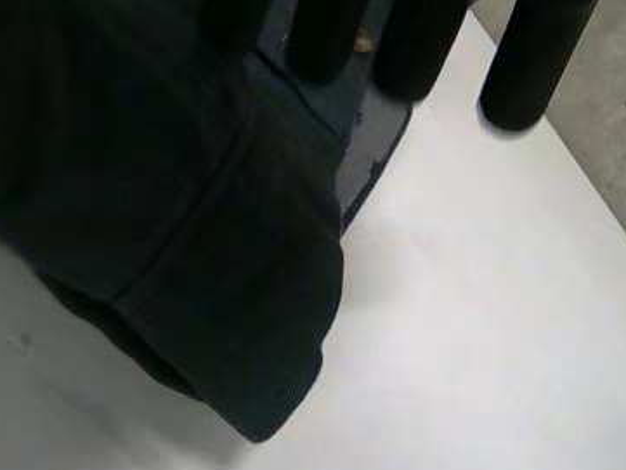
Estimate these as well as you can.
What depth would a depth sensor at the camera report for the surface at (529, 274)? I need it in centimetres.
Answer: 33.0
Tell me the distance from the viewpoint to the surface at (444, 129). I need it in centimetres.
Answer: 37.6
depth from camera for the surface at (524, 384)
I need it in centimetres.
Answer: 26.0
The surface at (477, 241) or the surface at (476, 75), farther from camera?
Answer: surface at (476, 75)
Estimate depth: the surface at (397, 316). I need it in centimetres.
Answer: 22.8
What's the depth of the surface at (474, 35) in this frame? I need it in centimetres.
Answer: 56.0
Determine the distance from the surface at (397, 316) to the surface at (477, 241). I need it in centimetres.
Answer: 9.6
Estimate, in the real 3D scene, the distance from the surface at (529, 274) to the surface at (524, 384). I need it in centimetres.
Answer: 8.2
